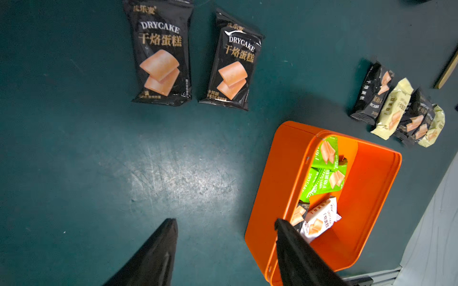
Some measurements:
Q: Determine if the end effector, advanced 0.09 m along its pointing direction, would still be short of the orange storage box located at (x=374, y=162).
A: Yes
Q: Should the hand be moved left or right to match up with the black cookie packet located at (x=376, y=85)?
A: Right
Q: Does the orange storage box located at (x=374, y=162) appear on the left or right relative to the tool tip?
A: Right
Q: From the fingertips, how far forward (along the gripper axis) is the black cookie packet located at (x=376, y=85) (m)?
A: 0.174 m
